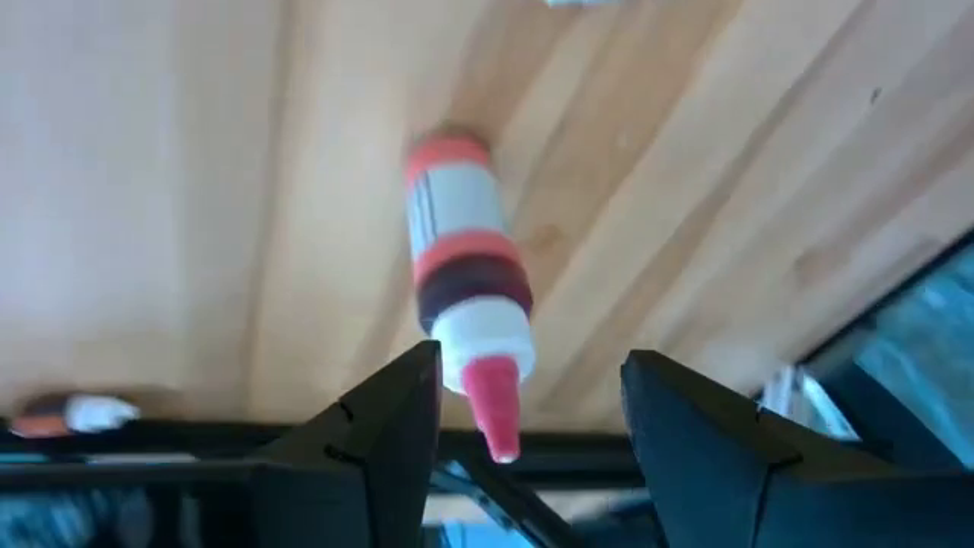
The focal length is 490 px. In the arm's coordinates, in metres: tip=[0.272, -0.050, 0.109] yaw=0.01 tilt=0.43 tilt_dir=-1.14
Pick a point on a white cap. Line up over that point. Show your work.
White cap: at (96, 413)
Spot straight below the gripper: (496, 239)
Error right in the image: about -0.206 m
Error up in the image: about -0.141 m
Image right, in the arm's axes = (cos(yaw), sin(yaw)) = (cos(0.01), sin(0.01)) = (1.000, 0.010)
Image up, in the arm's axes = (-sin(yaw), cos(yaw)) = (-0.010, 1.000)
Move = error right * image right + error up * image up = -0.206 * (1.000, 0.010) + (-0.141) * (-0.010, 1.000) = (-0.205, -0.143) m
Goal = tip + move = (0.272, -0.050) + (-0.205, -0.143) = (0.067, -0.193) m
Distance to move = sqrt((-0.205)^2 + (-0.143)^2) = 0.250 m
Already lined up (within 0.02 m)? 0.250 >= 0.02, so no
